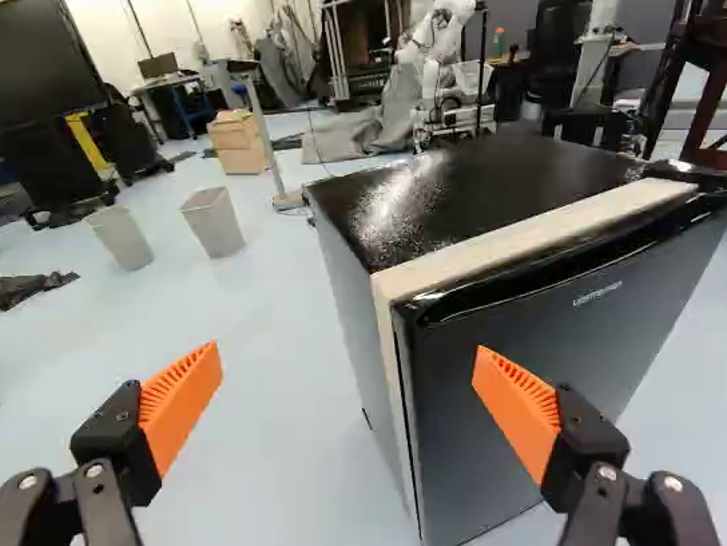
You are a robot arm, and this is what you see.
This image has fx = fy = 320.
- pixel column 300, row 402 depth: 1.10 m
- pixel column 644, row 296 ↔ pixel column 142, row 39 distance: 7.30 m
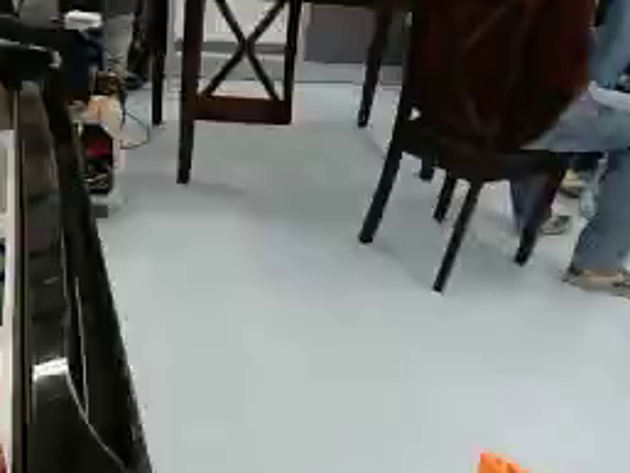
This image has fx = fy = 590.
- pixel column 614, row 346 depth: 1.80 m
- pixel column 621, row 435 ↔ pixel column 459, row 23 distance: 1.13 m
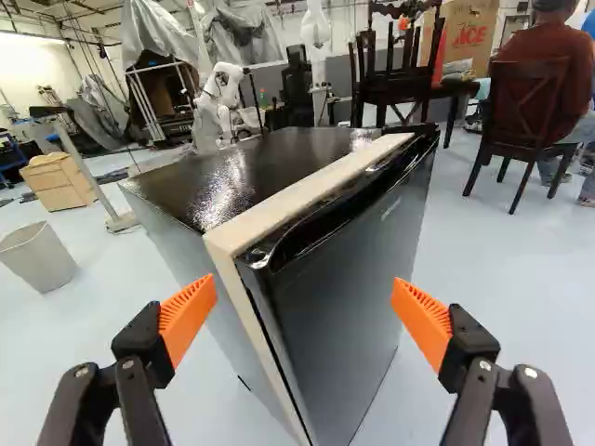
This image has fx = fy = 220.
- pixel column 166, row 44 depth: 3.26 m
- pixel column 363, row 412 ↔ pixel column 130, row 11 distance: 5.16 m
